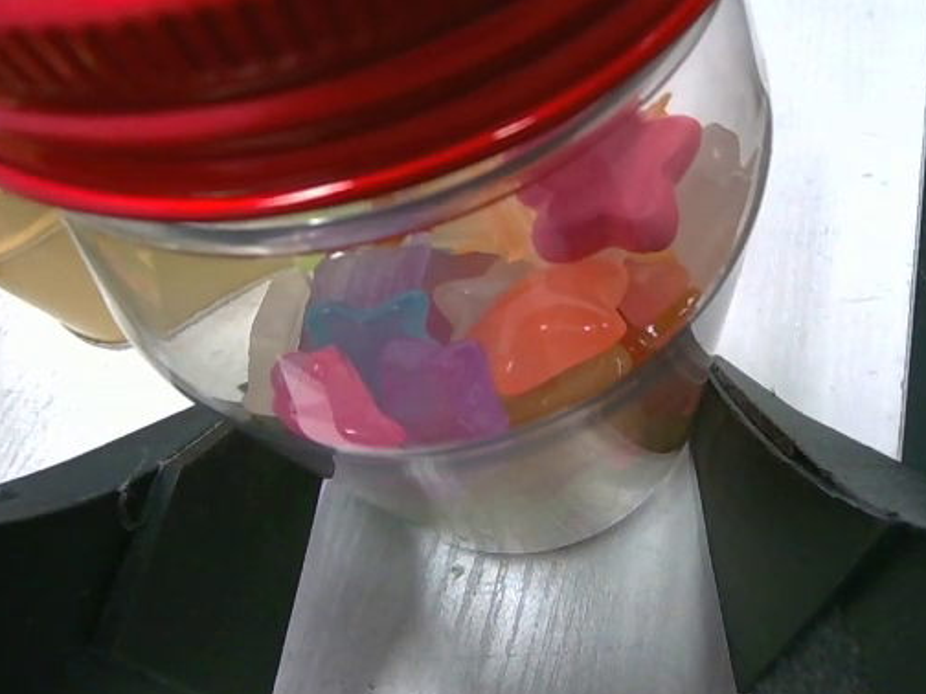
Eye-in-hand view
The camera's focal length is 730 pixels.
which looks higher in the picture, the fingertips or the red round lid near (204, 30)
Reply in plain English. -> The red round lid near (204, 30) is higher in the picture.
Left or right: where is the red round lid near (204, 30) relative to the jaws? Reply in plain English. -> The red round lid near (204, 30) lies to the gripper's left.
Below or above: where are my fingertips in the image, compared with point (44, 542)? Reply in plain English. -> In the image, the fingertips are above point (44, 542).
